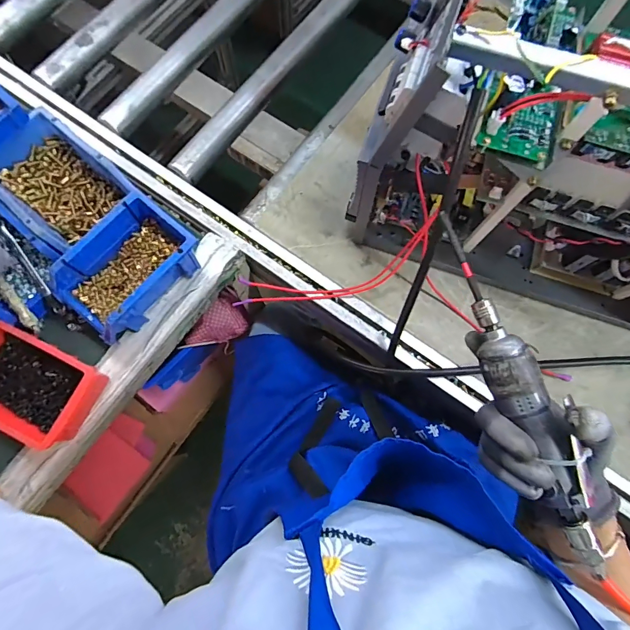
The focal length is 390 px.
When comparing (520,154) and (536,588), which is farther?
(520,154)

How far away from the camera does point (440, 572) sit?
226mm

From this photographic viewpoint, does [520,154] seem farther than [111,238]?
No

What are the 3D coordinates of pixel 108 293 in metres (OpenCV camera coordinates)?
(-0.261, -0.027, 0.494)

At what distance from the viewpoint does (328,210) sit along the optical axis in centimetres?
58.3

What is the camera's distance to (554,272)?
542mm

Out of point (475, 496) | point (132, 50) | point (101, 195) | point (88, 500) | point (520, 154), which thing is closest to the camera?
point (475, 496)

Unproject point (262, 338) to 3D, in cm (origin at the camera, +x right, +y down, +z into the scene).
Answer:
(-9.4, 4.2, 70.6)

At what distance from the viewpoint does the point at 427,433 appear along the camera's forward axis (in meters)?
0.576

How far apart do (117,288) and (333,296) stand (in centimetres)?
28.2

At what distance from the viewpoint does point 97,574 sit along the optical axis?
22.2cm

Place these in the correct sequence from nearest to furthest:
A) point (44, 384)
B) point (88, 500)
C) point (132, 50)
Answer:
1. point (44, 384)
2. point (88, 500)
3. point (132, 50)

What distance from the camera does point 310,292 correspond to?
54.6cm

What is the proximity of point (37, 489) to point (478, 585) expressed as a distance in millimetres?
474

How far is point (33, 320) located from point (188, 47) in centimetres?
52.0

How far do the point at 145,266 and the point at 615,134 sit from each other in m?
0.507

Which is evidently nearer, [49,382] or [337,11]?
[49,382]

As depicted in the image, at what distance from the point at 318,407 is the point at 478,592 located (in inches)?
16.32

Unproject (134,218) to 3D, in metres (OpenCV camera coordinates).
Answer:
(-0.229, -0.123, 0.496)

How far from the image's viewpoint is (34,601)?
0.628ft

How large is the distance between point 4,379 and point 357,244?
48.1cm

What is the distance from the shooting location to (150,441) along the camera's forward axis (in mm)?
836

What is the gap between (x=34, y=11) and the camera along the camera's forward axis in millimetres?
718
